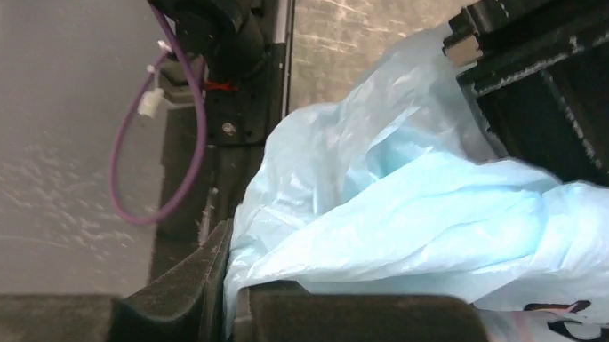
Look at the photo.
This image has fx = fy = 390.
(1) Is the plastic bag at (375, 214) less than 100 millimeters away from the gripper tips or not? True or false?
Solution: True
